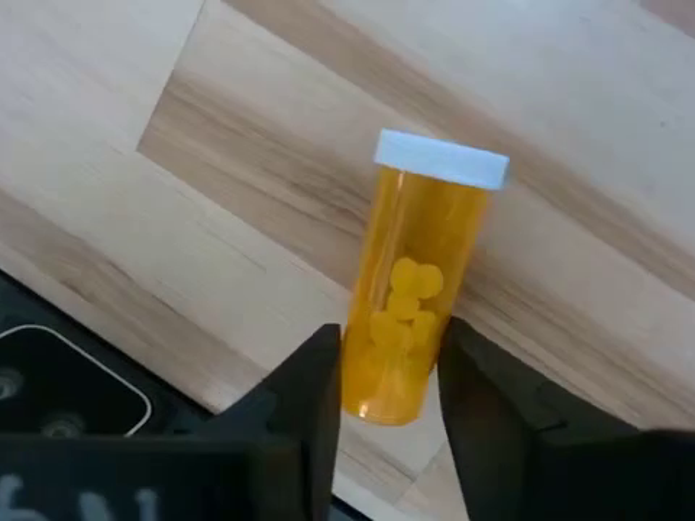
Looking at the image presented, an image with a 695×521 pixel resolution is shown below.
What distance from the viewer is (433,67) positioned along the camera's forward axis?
102 mm

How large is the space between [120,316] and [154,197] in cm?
3.5

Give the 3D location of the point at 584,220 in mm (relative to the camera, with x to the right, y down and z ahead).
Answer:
(52, -9, 104)

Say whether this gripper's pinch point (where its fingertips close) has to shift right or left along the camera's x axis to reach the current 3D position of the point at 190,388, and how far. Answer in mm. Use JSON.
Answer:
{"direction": "left", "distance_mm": 53}

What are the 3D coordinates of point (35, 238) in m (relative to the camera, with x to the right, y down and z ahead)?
(-0.086, -0.006, 0.126)

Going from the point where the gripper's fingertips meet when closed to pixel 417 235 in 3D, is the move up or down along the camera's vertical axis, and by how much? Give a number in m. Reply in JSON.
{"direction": "up", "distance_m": 0.024}

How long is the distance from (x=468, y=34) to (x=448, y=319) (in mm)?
61

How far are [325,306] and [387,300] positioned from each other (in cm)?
2.7

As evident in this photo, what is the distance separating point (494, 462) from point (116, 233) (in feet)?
0.34

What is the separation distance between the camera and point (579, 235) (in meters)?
0.10

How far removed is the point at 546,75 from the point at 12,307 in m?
0.15

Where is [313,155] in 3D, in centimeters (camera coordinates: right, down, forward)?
(-0.8, -2.5, 11.0)

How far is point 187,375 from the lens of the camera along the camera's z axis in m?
0.13

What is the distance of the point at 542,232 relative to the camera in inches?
4.16

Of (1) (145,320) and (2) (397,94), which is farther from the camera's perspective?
(1) (145,320)

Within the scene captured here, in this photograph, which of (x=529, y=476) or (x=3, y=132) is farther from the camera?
(x=3, y=132)

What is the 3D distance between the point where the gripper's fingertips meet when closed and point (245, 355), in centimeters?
3.9

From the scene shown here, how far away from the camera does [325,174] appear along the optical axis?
111 millimetres

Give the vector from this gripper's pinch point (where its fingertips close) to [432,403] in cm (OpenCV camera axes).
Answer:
(1.2, 1.7, 0.9)

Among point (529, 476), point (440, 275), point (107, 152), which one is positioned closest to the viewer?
point (529, 476)

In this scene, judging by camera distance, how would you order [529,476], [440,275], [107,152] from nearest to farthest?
[529,476], [440,275], [107,152]

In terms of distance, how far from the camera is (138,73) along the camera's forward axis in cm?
11.2

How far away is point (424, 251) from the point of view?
91 mm

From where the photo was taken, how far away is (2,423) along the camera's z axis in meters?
0.10

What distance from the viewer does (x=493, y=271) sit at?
10.9 centimetres
